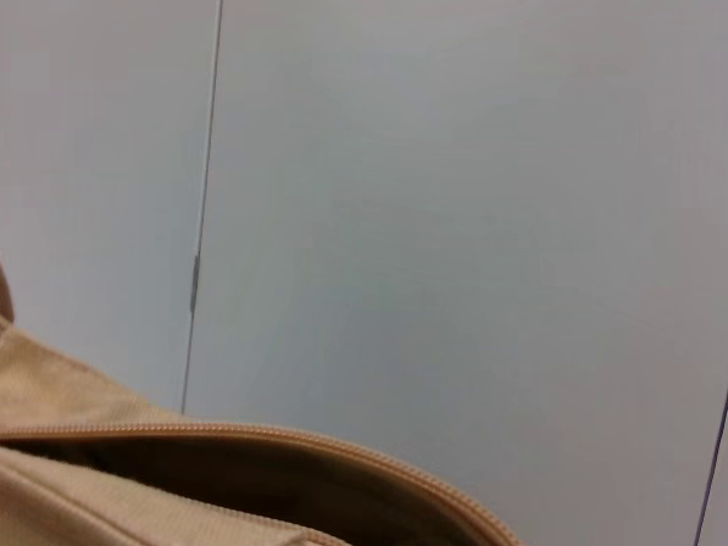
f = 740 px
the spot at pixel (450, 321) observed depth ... 458 millimeters.
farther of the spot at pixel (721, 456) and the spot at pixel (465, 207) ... The spot at pixel (465, 207).
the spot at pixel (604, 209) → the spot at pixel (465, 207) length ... 85 millimeters.
